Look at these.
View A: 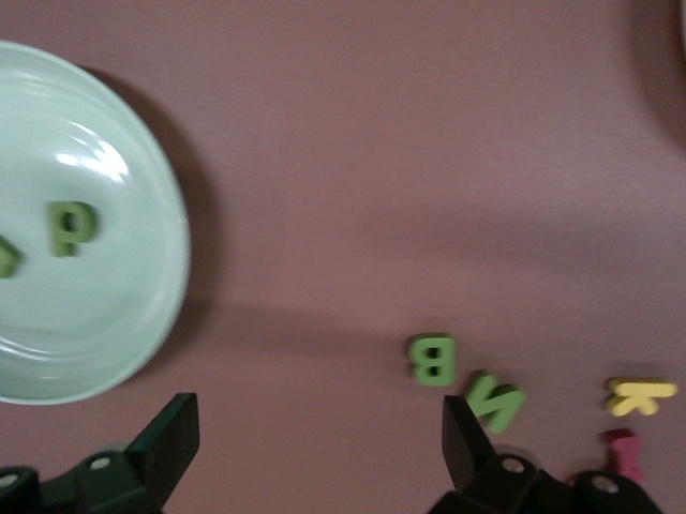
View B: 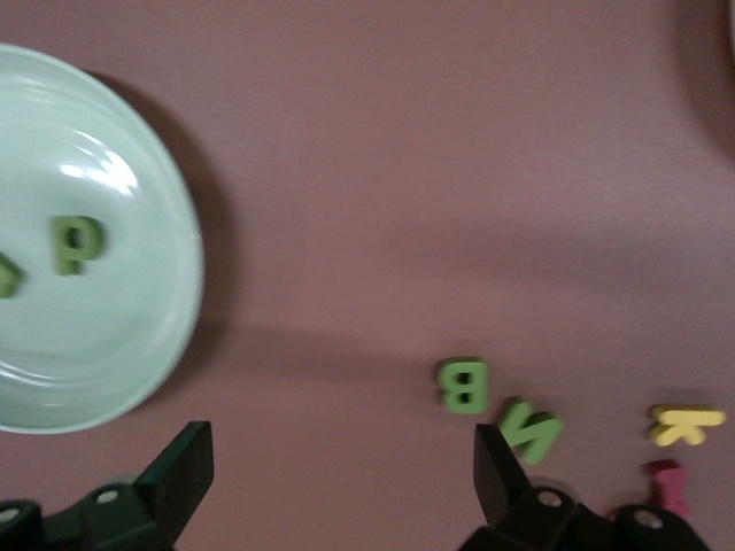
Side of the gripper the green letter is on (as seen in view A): left
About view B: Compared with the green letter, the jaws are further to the right in the image.
